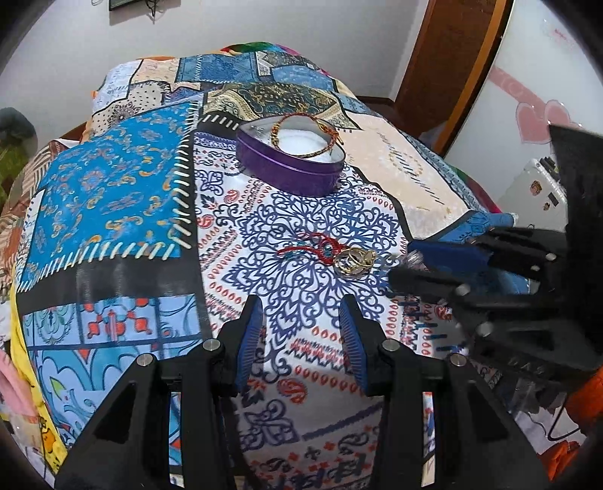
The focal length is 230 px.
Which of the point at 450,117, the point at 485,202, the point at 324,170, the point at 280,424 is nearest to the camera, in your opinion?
the point at 280,424

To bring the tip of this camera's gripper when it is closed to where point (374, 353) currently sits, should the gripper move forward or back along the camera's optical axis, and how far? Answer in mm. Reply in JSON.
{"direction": "back", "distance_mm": 56}

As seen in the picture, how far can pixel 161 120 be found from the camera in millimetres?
237

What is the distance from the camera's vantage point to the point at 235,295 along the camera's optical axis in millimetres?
142

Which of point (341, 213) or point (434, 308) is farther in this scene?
point (341, 213)

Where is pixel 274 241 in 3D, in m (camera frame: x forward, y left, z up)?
(0.166, 0.020, 0.001)

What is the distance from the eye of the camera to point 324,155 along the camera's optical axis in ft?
0.61

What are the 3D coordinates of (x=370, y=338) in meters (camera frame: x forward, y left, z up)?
(0.082, -0.027, -0.037)

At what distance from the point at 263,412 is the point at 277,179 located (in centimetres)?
16.5

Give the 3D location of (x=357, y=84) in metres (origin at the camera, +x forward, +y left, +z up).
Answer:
(1.656, -0.491, 1.402)

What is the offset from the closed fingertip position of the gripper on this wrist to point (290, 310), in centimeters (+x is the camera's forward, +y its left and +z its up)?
(0.2, 0.7, -0.5)

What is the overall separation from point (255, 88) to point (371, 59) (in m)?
1.89

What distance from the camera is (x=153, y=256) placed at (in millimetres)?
134

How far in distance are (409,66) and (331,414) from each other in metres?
2.36

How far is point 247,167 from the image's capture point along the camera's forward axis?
19.6 centimetres

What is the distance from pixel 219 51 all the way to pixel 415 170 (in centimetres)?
73.5

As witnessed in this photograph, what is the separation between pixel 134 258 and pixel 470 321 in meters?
0.20

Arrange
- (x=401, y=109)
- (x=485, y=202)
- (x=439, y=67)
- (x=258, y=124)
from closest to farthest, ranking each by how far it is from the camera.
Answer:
(x=258, y=124) < (x=485, y=202) < (x=439, y=67) < (x=401, y=109)

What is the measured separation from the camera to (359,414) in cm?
8.7

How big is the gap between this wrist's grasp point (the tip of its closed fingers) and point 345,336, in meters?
0.04

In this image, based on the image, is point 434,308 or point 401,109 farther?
point 401,109

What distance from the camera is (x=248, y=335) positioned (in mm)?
88

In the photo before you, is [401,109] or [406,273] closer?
[406,273]

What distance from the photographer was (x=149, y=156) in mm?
195

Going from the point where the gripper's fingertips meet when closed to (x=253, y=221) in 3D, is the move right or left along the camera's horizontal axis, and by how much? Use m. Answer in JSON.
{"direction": "left", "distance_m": 0.038}

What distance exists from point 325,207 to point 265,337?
106 millimetres

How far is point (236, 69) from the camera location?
0.56m
